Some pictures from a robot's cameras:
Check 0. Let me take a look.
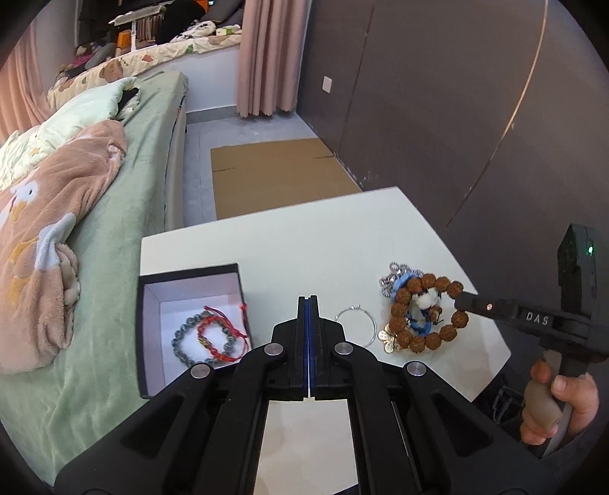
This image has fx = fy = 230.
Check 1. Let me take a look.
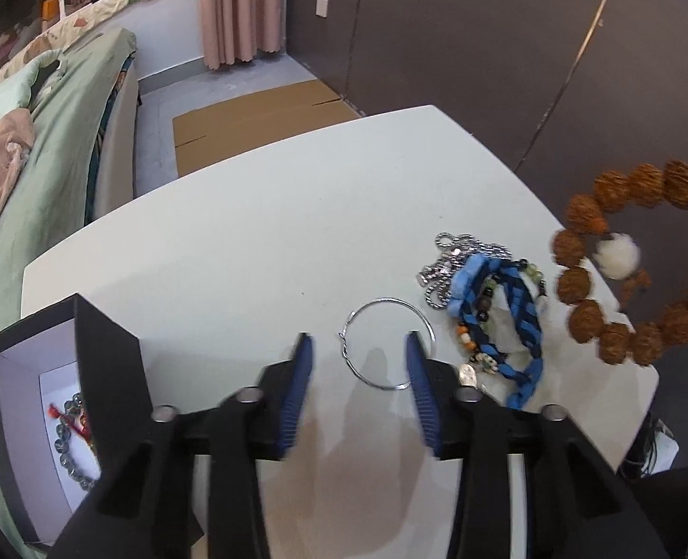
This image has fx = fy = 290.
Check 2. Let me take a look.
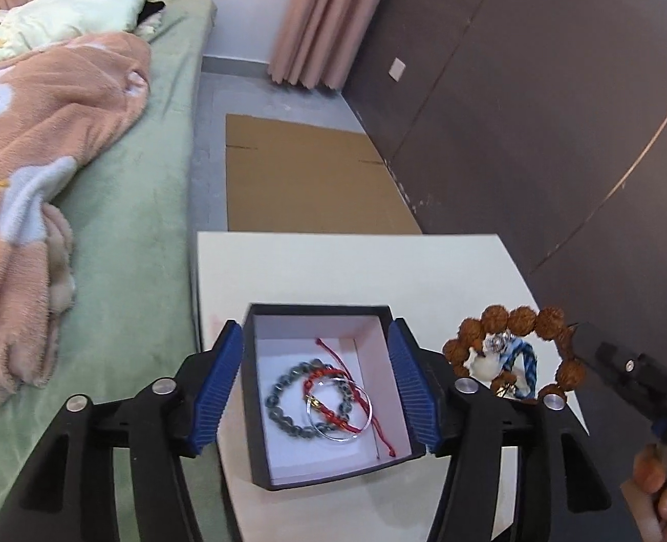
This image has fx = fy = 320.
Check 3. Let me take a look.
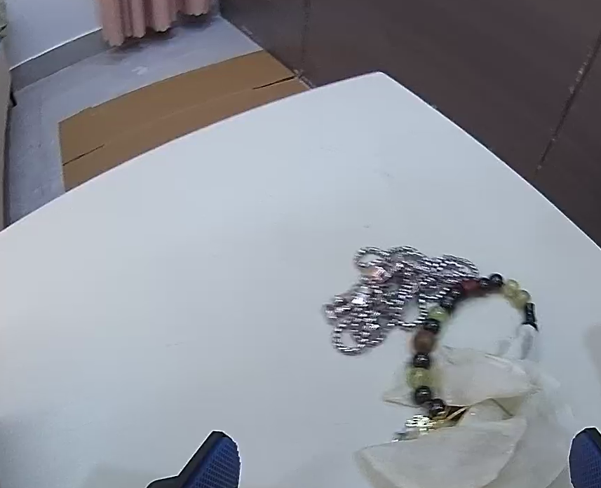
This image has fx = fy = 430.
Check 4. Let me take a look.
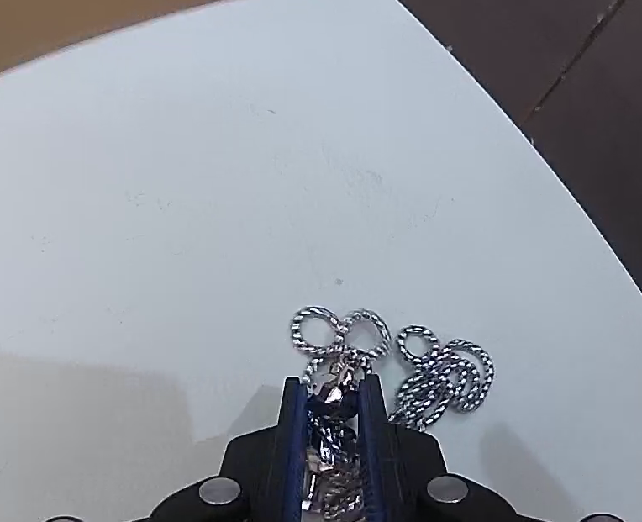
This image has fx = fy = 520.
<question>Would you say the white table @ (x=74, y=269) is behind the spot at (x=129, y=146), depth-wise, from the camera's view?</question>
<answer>No</answer>
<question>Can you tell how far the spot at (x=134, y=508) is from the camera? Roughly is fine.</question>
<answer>12 centimetres</answer>
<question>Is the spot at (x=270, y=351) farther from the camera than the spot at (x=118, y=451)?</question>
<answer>Yes</answer>
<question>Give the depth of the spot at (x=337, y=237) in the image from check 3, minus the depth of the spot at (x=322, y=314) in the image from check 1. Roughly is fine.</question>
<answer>5 centimetres</answer>
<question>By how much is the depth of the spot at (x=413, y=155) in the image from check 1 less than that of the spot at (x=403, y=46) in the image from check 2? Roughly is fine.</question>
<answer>91 centimetres</answer>
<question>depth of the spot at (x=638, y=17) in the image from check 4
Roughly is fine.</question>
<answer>41 centimetres</answer>
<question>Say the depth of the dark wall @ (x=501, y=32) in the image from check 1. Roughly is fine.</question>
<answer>38 centimetres</answer>
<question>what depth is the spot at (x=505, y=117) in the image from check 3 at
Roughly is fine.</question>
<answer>63 centimetres</answer>
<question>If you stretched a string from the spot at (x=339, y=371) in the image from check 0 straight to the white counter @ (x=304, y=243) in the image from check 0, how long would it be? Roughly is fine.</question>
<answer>25 centimetres</answer>
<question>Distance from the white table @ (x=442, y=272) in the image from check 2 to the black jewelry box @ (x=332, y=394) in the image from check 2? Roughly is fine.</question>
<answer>21 centimetres</answer>
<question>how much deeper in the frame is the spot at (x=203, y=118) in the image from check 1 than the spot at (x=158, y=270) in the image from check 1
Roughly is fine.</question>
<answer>79 centimetres</answer>
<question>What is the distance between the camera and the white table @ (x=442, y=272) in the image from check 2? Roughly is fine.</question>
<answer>38 centimetres</answer>
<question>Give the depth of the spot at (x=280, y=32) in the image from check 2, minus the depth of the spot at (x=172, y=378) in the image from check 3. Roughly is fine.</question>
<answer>103 centimetres</answer>
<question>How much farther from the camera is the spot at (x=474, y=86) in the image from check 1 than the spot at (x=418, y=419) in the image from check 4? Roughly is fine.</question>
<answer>38 centimetres</answer>
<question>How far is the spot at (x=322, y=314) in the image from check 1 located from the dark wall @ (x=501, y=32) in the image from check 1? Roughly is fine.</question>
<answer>67 centimetres</answer>
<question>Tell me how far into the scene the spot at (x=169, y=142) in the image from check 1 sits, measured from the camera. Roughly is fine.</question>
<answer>88 centimetres</answer>
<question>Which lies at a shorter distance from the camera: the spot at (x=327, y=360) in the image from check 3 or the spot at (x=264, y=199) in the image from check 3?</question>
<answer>The spot at (x=327, y=360) in the image from check 3</answer>
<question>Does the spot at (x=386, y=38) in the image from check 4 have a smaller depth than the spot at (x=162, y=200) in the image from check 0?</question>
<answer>Yes</answer>
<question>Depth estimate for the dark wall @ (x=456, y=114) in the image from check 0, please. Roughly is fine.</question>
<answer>53 centimetres</answer>
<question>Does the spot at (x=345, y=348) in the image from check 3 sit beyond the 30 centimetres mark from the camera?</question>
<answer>No</answer>
